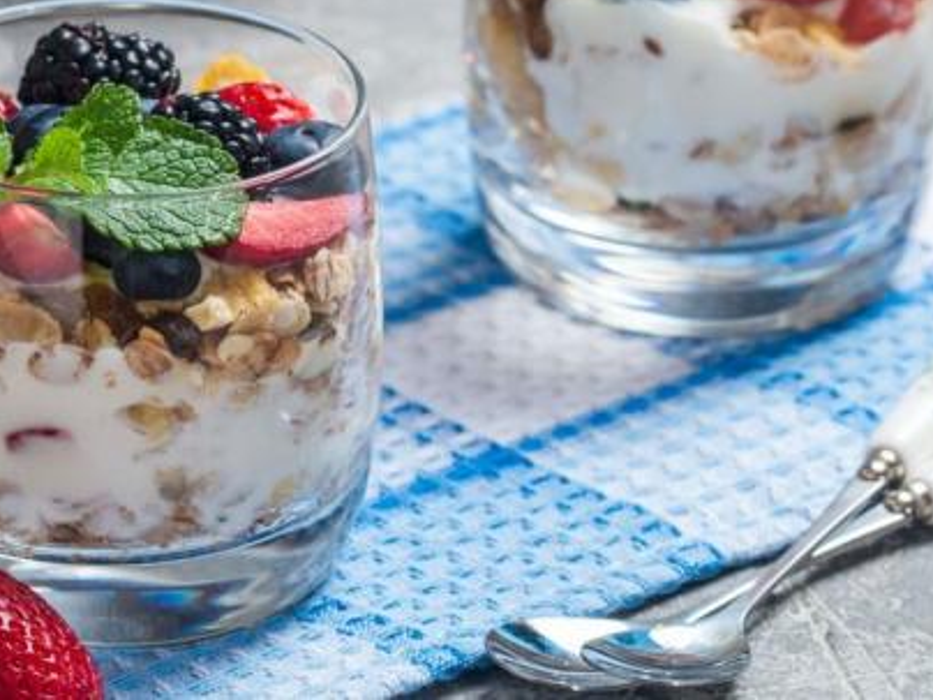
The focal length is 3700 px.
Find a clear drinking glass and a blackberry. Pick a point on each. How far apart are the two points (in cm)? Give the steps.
Clear drinking glass: at (116, 377), depth ≈ 56.9 cm
Blackberry: at (93, 65), depth ≈ 59.6 cm
Offset across the image ≈ 5.0 cm
Depth offset = 59.6 - 56.9 = 2.7 cm
Total distance = sqrt(offset across the image^2 + depth offset^2) = sqrt(5.0^2 + 2.7^2) = 5.7 cm
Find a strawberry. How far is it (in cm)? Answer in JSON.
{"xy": [289, 229], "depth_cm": 57.2}
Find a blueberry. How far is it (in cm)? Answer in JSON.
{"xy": [301, 151], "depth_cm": 58.0}
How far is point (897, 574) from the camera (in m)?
0.627
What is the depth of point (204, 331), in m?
0.567
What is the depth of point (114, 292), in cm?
56.5
